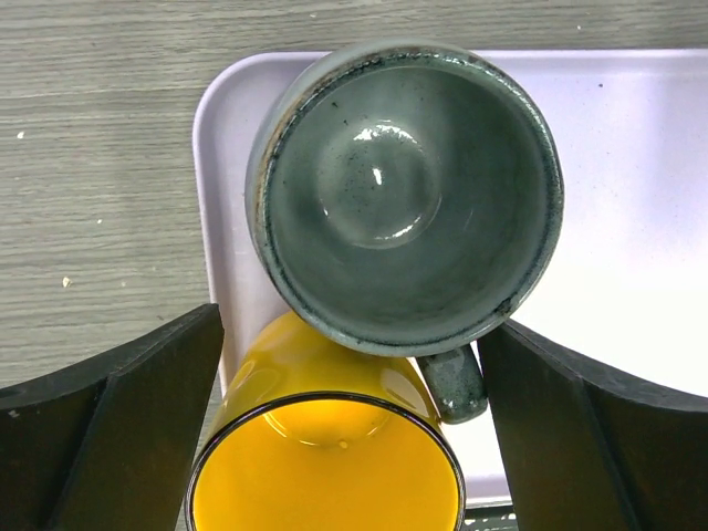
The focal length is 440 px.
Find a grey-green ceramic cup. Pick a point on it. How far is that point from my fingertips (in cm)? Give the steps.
Where the fingertips would meet: at (348, 317), depth ≈ 14.9 cm
Grey-green ceramic cup: at (404, 183), depth ≈ 15.8 cm
Ahead = object depth − fingertip depth = 15.8 − 14.9 = 0.9 cm
Right of the fingertips ≈ 2.0 cm
Down from the fingertips ≈ -4.8 cm
Distance = √(ahead² + right² + down²) = √(0.9² + 2.0² + (-4.8)²) = 5.3 cm
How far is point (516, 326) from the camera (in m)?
0.12
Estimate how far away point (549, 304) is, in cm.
21.7
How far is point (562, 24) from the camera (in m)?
0.18
